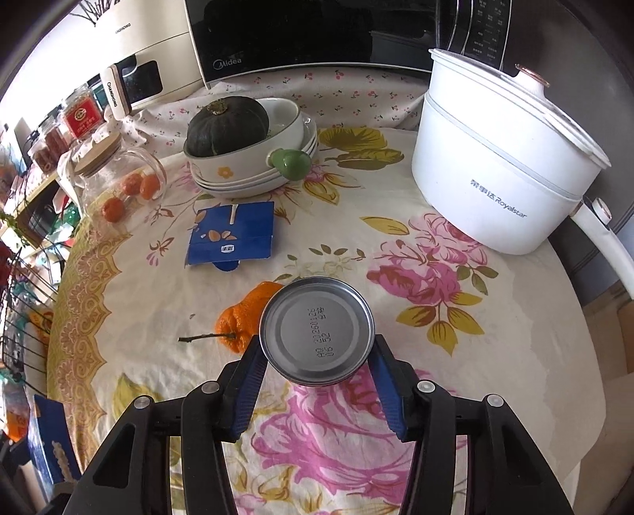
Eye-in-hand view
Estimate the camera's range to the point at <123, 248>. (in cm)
25.4

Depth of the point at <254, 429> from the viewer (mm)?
163

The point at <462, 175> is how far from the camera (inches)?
7.4

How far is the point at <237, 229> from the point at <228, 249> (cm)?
2.5

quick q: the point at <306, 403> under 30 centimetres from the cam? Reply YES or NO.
YES.

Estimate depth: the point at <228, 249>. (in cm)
21.9

